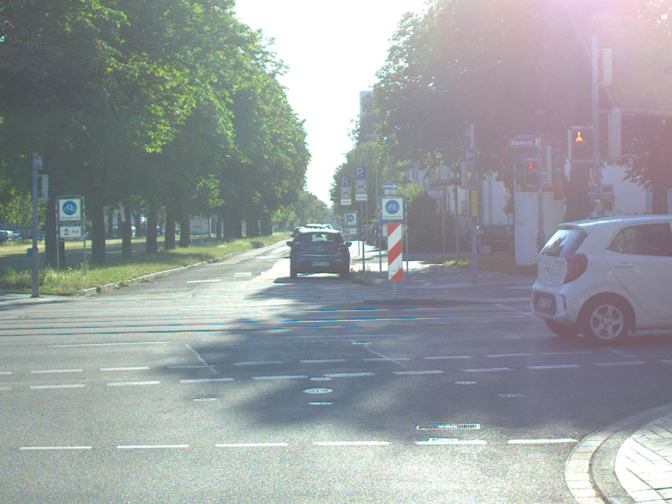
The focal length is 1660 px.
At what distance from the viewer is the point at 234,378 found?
1611 cm

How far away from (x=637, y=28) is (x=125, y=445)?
97.7 feet

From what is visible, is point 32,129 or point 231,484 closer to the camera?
point 231,484

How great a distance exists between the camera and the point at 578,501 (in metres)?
9.37

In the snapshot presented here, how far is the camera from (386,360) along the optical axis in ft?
57.9

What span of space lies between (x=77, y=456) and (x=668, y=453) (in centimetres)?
397

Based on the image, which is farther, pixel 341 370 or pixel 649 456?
pixel 341 370

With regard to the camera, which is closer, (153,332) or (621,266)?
(621,266)

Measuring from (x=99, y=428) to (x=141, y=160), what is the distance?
52719mm

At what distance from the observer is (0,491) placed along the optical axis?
9655 millimetres

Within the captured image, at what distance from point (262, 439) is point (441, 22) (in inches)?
1772

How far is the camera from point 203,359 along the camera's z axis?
18341mm

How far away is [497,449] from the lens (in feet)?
37.7

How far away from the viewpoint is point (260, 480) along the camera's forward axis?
1001 centimetres

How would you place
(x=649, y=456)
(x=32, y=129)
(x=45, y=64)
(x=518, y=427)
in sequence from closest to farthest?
(x=649, y=456) → (x=518, y=427) → (x=45, y=64) → (x=32, y=129)

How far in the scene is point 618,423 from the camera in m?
12.8

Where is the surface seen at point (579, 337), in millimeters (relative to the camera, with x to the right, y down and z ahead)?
(2765, 955, 18712)

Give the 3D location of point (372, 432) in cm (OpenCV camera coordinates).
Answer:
(27, 134, 1237)

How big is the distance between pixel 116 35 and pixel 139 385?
3587cm

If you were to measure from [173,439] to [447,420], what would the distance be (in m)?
2.26

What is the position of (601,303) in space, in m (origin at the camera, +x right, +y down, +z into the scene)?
(3.01, 0.59, 18.73)

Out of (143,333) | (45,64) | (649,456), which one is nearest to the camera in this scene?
(649,456)

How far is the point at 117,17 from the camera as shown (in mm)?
43659
